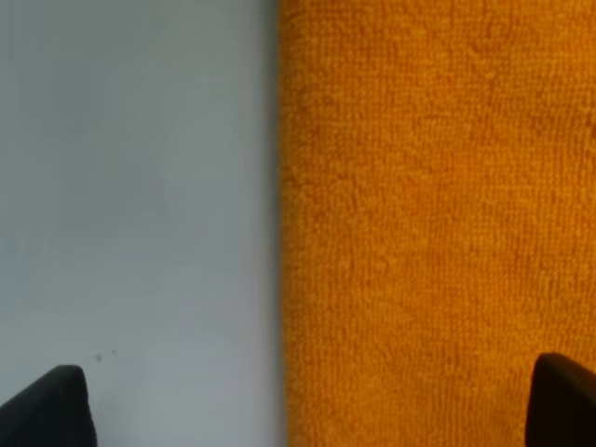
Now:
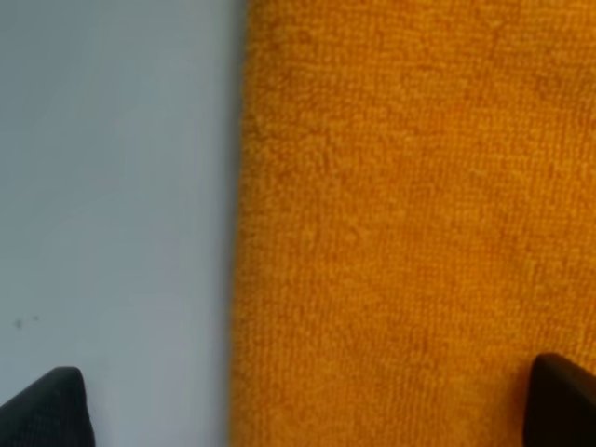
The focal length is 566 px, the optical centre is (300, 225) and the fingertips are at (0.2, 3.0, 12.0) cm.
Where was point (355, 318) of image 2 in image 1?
[392, 336]
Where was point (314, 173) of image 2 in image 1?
[344, 212]
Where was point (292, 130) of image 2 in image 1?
[324, 177]
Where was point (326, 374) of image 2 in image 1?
[370, 389]
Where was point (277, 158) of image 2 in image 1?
[313, 201]
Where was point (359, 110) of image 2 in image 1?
[379, 156]
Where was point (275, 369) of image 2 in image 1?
[324, 385]
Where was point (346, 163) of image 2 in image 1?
[372, 201]
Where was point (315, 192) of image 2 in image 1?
[347, 228]
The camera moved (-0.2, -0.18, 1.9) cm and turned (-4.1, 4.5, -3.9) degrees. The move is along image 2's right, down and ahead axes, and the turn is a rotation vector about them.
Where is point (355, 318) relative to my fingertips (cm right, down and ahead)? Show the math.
In image 1: (392, 336)
Lens distortion: small
Without the rotation = (392, 336) rotated by (4.1, -4.5, 3.9) degrees = (340, 298)
Shift in y = 298 - 318 = -20 px
Pixels from centre = 298 - 225 = 73 px
Depth = (focal length * move down - pixels from centre * move ahead) / shift = (566 * (-0.18) - 73 * 1.9) / (-20) = (-101.88 - 138.7) / (-20) = -240.58 / (-20) = 12.0 cm
Right of the camera = (x - centre x) * depth / focal length = (355 - 300) * 12.0 / 566 = 1.2 cm
Down from the camera = (y - centre y) * depth / focal length = (318 - 225) * 12.0 / 566 = 2.0 cm
From the fingertips = (right, down, depth) - fingertips = (1.2, 2.0, 12.0) - (0.2, 3.0, 12.0) = (1.0, -1.0, 0.0) cm
Is that point where the fingertips would close? yes
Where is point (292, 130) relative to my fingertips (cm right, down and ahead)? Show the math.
In image 1: (324, 177)
Lens distortion: small
Without the rotation = (324, 177) rotated by (4.1, -4.5, 3.9) degrees = (284, 136)
Shift in x = 284 - 292 = -8 px, too small to triangulate
Depth by eye: about 10.6 cm
Right of the camera = (x - centre x) * depth / focal length = (292 - 300) * 10.6 / 566 = -0.1 cm
Down from the camera = (y - centre y) * depth / focal length = (130 - 225) * 10.6 / 566 = -1.8 cm
From the fingertips = (right, down, depth) - fingertips = (-0.1, -1.8, 10.6) - (0.2, 3.0, 12.0) = (-0.3, -4.8, -1.4) cm
Is that point where the fingertips would close? no
